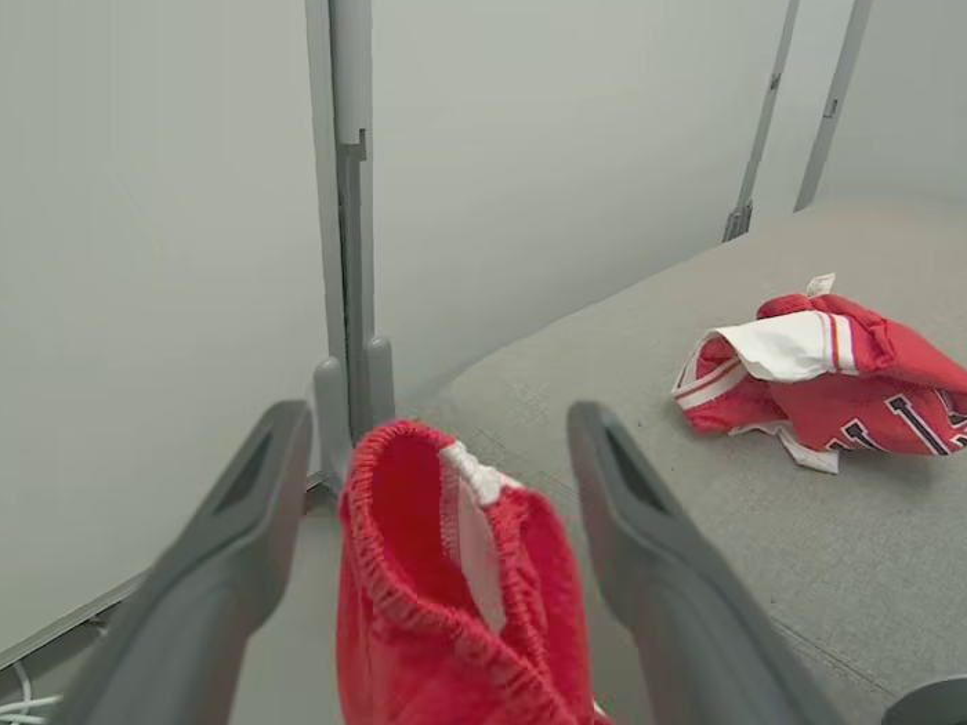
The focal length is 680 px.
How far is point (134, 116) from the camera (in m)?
0.55
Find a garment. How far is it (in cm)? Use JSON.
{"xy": [835, 381], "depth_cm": 44.5}
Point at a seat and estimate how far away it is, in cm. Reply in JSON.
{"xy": [959, 573], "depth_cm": 38.9}
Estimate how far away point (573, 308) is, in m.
1.17
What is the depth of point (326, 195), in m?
0.71
